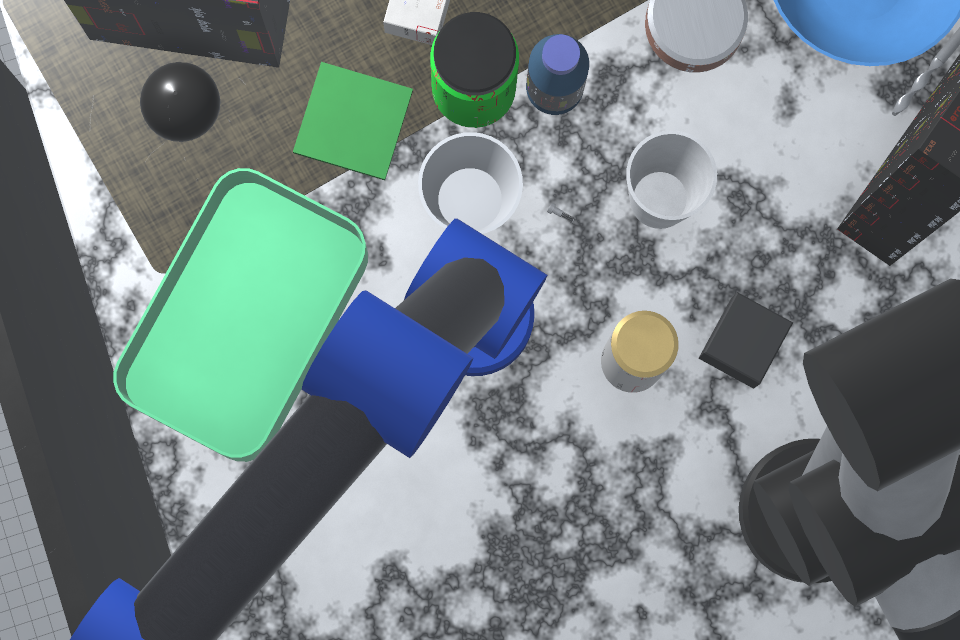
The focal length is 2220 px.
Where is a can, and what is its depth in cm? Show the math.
Position in the image: (639, 351)
Edges: (614, 329), (663, 373)
Size in pixels = √((663 − 614)² + (373 − 329)²) = 66 px
Real size ≈ 5.2 cm
Distance = focal length × real size / size in pixels = 2220 × 5.2 / 66 = 174.9 cm
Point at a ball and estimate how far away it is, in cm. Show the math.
Position in the image: (180, 101)
Edges: (140, 102), (219, 102)
Size in pixels = 219 − 140 = 79 px
Real size ≈ 6.5 cm
Distance = focal length × real size / size in pixels = 2220 × 6.5 / 79 = 182.7 cm
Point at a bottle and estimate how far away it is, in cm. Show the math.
Position in the image: (557, 74)
Edges: (528, 67), (585, 81)
Size in pixels = √((585 − 528)² + (81 − 67)²) = 59 px
Real size ≈ 4.8 cm
Distance = focal length × real size / size in pixels = 2220 × 4.8 / 59 = 180.6 cm
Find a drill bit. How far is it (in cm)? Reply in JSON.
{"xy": [925, 76], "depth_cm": 189.9}
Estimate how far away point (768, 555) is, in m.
1.82
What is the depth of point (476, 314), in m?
1.56
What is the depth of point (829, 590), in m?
1.85
